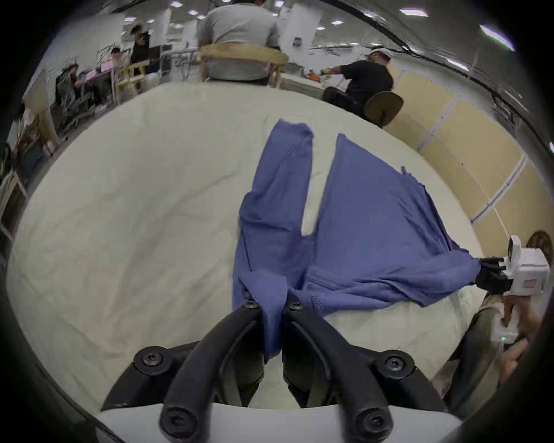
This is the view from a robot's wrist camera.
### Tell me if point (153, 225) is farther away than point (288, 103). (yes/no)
No.

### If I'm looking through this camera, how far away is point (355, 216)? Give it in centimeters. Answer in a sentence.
In camera coordinates, point (355, 216) has a depth of 22.1 centimeters.

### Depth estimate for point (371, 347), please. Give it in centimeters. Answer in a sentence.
Point (371, 347) has a depth from the camera of 12.2 centimeters.

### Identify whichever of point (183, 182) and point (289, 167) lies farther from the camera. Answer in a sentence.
From the camera's viewpoint, the farther of point (183, 182) and point (289, 167) is point (289, 167).

